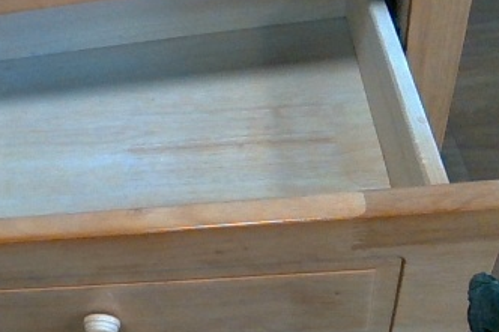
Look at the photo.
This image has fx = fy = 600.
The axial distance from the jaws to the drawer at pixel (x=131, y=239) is 12.7 cm.
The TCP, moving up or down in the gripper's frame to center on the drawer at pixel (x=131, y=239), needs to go 8.9 cm down.
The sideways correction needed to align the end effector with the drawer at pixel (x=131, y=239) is 2.2 cm left.
